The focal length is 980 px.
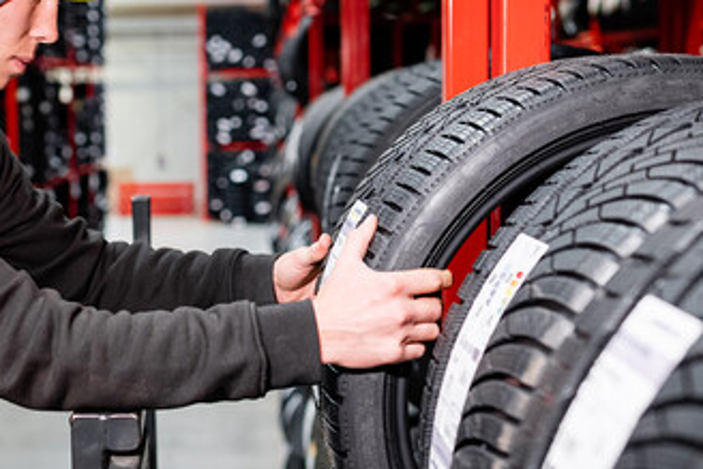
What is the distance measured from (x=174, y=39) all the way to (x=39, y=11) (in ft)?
64.9

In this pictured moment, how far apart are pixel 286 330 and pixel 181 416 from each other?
5.78 meters

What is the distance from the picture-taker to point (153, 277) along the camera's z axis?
2.02 m

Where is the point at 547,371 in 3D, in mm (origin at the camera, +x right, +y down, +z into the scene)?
(164, 115, 874)

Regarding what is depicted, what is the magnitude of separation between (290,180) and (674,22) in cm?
166

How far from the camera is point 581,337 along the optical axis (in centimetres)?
85

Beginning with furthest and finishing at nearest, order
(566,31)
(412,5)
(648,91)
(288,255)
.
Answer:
1. (566,31)
2. (412,5)
3. (288,255)
4. (648,91)

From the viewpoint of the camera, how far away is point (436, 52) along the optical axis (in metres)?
6.45

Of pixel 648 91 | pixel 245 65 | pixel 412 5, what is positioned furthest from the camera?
pixel 245 65

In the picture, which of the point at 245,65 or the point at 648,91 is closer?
the point at 648,91

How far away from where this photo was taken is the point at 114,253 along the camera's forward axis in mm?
2064

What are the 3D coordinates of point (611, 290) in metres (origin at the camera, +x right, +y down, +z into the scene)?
(0.21, 0.04, 0.85)

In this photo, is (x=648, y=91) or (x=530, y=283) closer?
(x=530, y=283)

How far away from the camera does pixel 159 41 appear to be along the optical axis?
2082cm

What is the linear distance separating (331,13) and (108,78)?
51.1 feet

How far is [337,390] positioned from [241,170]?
17.4m

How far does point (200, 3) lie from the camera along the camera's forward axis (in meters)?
19.4

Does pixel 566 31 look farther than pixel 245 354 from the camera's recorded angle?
Yes

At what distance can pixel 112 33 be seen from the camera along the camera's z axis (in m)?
20.8

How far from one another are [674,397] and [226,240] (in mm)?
15906

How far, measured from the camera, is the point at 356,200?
1404 millimetres

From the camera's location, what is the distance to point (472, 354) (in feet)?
3.49

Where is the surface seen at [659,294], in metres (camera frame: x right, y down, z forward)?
(0.23, 0.04, 0.79)
